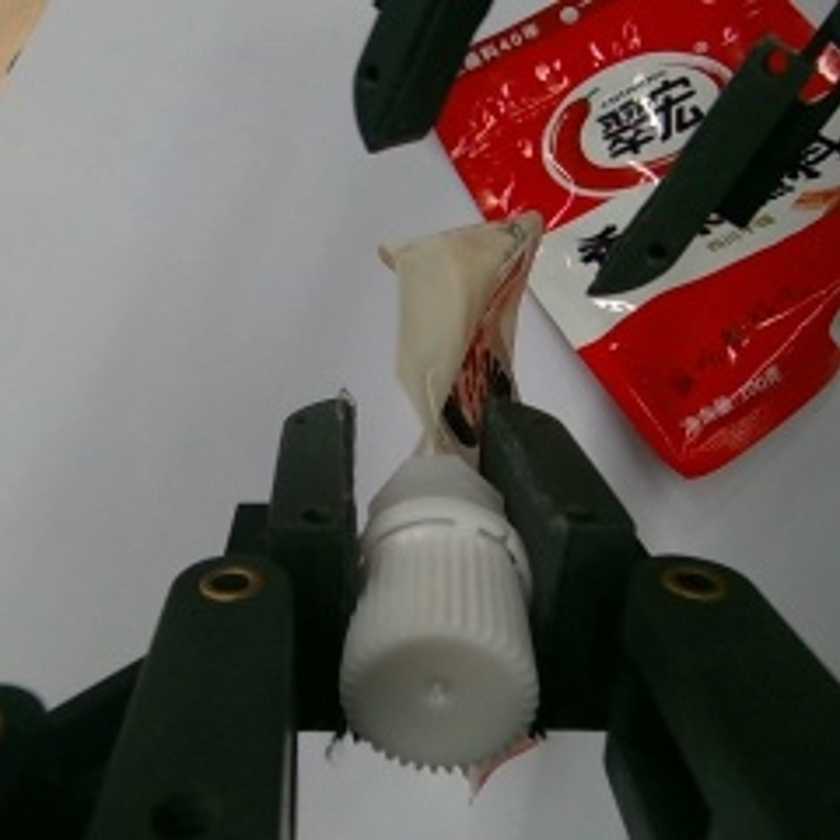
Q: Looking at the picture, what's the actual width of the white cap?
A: around 18 millimetres
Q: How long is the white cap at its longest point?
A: around 37 millimetres
